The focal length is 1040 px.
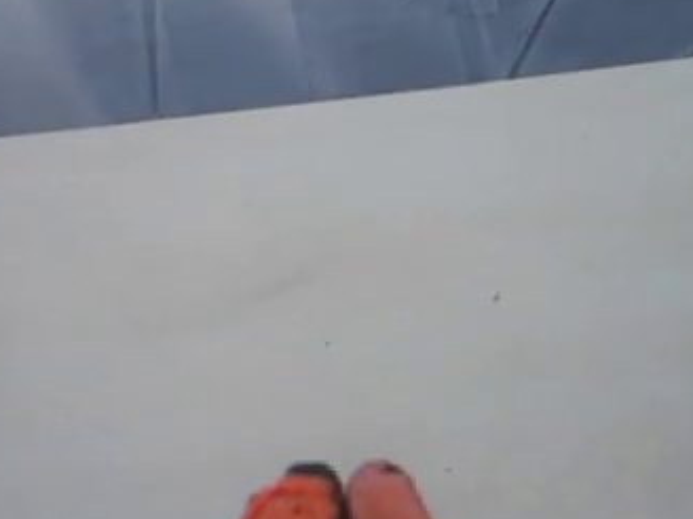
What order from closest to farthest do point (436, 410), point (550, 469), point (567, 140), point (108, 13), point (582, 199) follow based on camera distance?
1. point (550, 469)
2. point (436, 410)
3. point (582, 199)
4. point (567, 140)
5. point (108, 13)

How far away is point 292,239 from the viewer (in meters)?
0.57

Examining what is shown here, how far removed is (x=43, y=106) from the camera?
828mm

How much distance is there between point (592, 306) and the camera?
49.3cm

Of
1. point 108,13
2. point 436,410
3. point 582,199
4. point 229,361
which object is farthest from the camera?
point 108,13

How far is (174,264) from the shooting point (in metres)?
0.56

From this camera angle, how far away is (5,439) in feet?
1.50

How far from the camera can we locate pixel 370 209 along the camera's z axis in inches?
23.05

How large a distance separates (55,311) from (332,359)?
155 mm

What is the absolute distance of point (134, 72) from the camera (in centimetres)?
82.3

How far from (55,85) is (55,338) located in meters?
0.36

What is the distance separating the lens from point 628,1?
2.675 feet

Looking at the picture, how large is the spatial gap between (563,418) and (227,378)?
0.499 feet

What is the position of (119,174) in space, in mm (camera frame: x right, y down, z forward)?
(-143, -54, 652)

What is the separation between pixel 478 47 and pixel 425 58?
43 mm

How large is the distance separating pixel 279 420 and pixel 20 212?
261 millimetres

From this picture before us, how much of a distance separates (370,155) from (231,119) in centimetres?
11.6

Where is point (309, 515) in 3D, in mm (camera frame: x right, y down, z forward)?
(-4, 25, 100)

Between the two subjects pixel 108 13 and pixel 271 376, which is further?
pixel 108 13

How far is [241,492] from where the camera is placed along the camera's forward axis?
41.8cm

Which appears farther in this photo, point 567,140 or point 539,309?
point 567,140

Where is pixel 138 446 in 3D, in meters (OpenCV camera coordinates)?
(-0.089, 0.080, 0.446)

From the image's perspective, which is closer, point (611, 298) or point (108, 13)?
point (611, 298)
